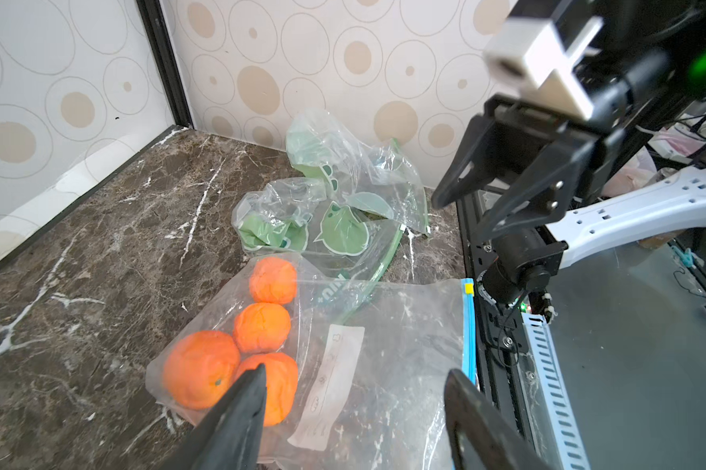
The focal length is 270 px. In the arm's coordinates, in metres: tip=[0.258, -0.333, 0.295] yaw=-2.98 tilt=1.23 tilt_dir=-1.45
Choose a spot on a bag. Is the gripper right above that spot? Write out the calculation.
Bag: pixel (388, 399)
Spot straight below the gripper: (321, 461)
Error right in the image ~ 0.084 m
Error up in the image ~ 0.061 m
Image right, in the arm's axes = (cos(yaw), sin(yaw)) = (cos(-2.98), sin(-2.98)) = (-0.987, -0.161)
Image up, in the arm's axes = (-sin(yaw), cos(yaw)) = (0.161, -0.987)
Move = error right * image right + error up * image up = 0.084 * (-0.987, -0.161) + 0.061 * (0.161, -0.987) = (-0.073, -0.074) m
Goal = tip + move = (0.258, -0.333) + (-0.073, -0.074) = (0.185, -0.407) m
Length of the move = sqrt((-0.073)**2 + (-0.074)**2) = 0.104 m
Lined up (within 0.02 m)? 0.104 >= 0.02, so no
